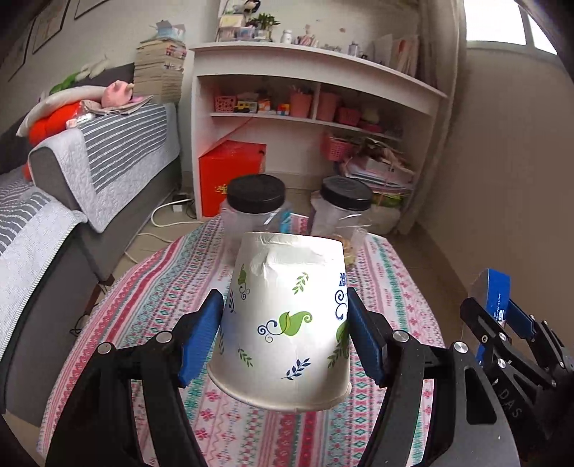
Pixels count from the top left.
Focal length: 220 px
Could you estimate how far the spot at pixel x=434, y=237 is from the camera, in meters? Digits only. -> 0.871
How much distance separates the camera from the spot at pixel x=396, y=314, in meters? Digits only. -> 0.342
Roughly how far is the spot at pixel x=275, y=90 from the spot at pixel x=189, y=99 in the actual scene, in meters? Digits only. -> 0.448
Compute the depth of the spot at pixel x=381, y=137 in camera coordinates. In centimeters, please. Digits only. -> 98.9
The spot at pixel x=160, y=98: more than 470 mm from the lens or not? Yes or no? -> Yes.
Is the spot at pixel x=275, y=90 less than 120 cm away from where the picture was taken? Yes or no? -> Yes.
